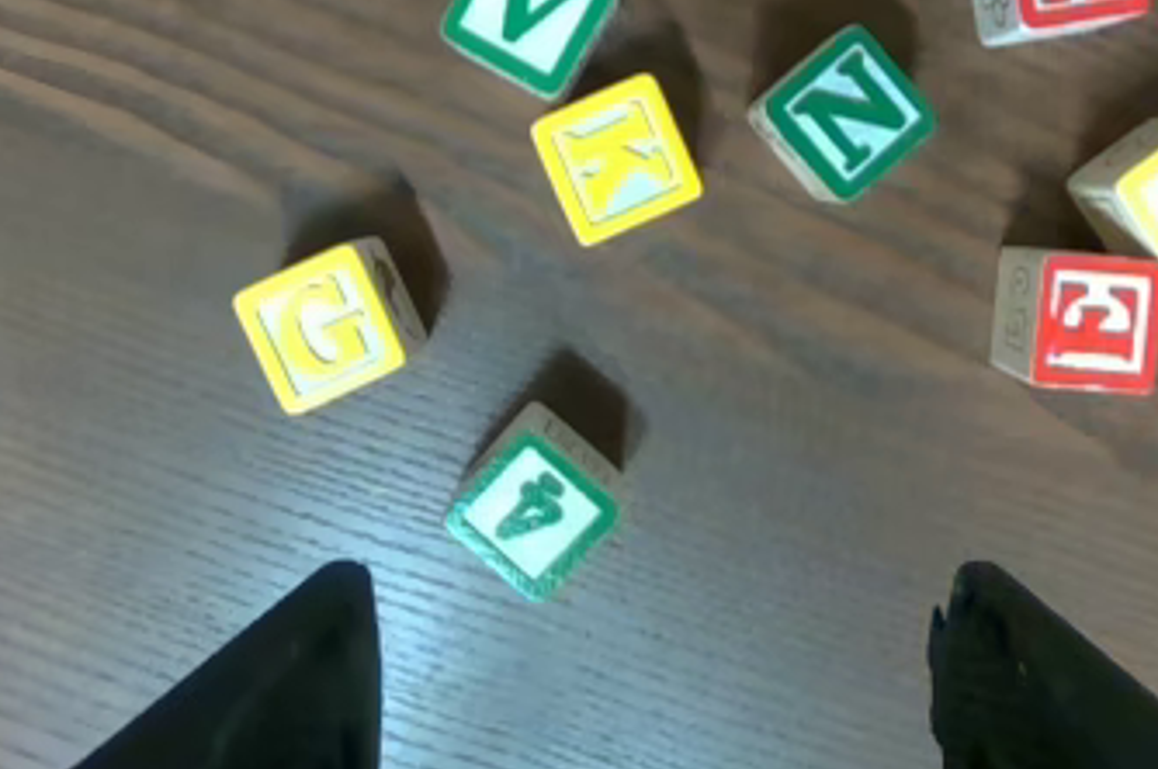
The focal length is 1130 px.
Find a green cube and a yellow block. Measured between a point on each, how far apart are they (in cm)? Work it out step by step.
Green cube: pixel (539, 500), depth: about 25.3 cm
Yellow block: pixel (608, 140), depth: about 24.9 cm
Gap across the image: about 8.2 cm
Depth gap = 25.3 - 24.9 = 0.4 cm
Straight-line distance = sqrt(gap across the image^2 + depth gap^2) = sqrt(8.2^2 + 0.4^2) = 8.2 cm
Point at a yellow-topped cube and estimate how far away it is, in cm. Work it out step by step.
Location: (331, 316)
Edges: (303, 265), (362, 387)
Span in the image = sqrt((362 - 303)^2 + (387 - 265)^2) = 136 px
Physical span: about 3.0 cm
Distance from the camera = focal length * physical span / span in the image = 1130 * 3.0 / 136 = 24.9 cm
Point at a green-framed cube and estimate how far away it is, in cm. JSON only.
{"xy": [539, 1], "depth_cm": 24.7}
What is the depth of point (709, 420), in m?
0.283
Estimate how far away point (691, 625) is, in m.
0.285
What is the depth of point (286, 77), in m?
0.276
